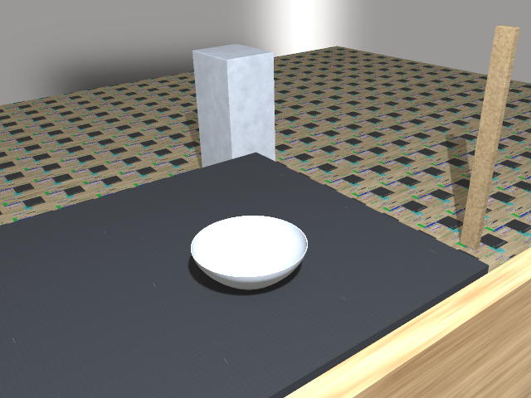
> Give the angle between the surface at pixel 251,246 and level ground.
39°.
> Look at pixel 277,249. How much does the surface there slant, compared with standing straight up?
48°.
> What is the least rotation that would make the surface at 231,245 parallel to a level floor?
43°.
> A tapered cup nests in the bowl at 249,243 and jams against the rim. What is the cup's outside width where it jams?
7.9 inches.
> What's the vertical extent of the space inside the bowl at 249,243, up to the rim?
2.1 inches.
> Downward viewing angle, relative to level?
27°.
